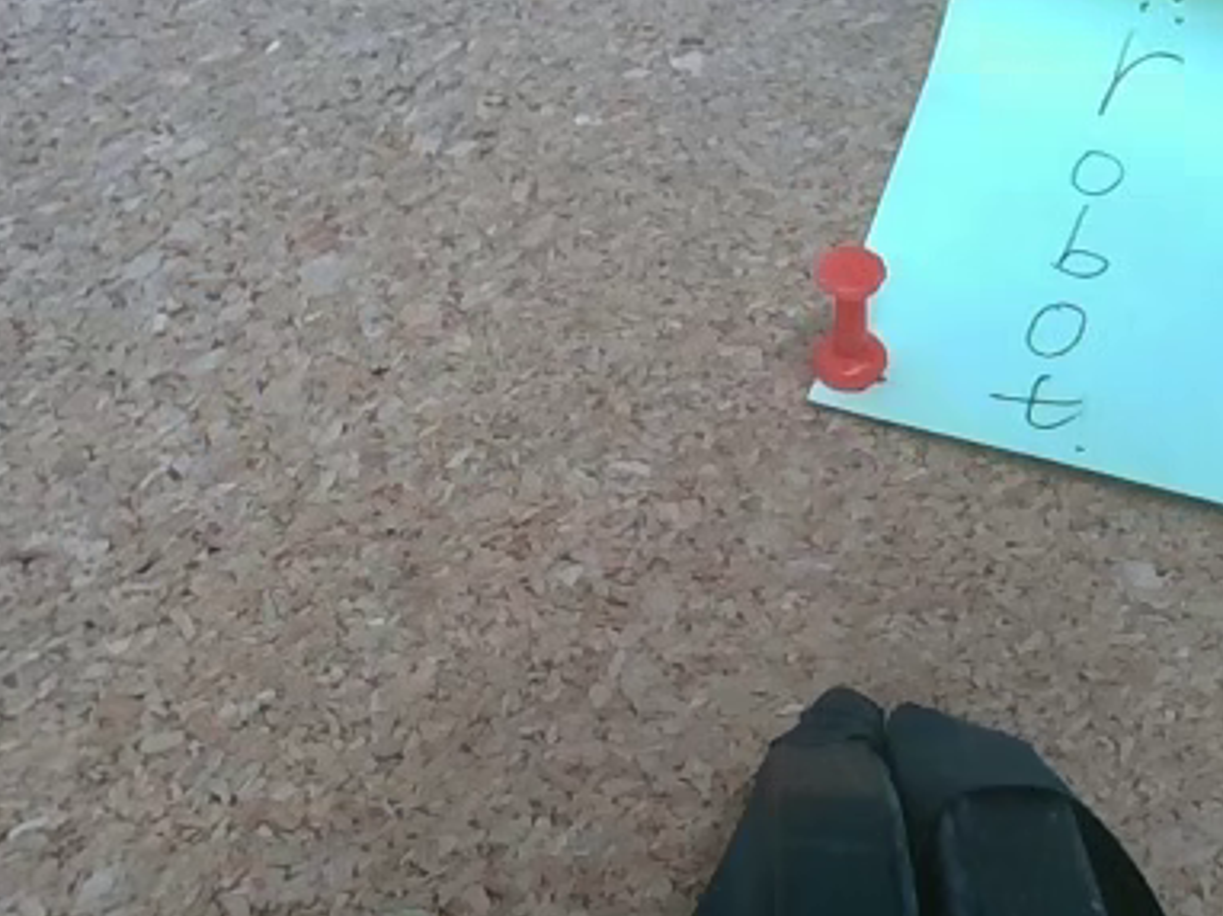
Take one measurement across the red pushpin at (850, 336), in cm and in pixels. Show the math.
Actual span ≈ 1.4 cm
Endpoints: (850, 245), (850, 389)
Span in pixels = 389 − 245 = 144 px
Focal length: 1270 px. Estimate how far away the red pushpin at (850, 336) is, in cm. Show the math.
Distance from the camera = focal length × actual span ÷ span in pixels = 1270 × 1.4 ÷ 144 = 12.3 cm
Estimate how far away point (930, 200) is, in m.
0.144
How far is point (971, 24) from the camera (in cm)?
16.2
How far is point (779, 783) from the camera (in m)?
0.085
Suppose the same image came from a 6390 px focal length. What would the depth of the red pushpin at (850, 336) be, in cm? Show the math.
Distance from the camera = focal length × actual span ÷ span in pixels = 6390 × 1.4 ÷ 144 = 62.1 cm
